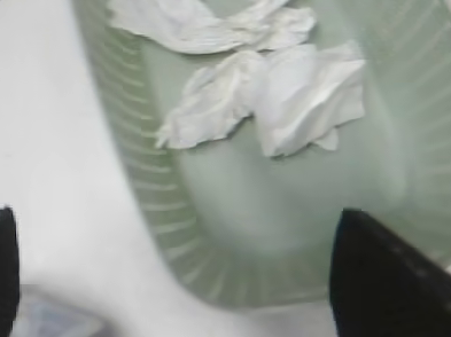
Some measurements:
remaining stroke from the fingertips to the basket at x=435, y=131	0.160 metres.
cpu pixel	Cpu not found.
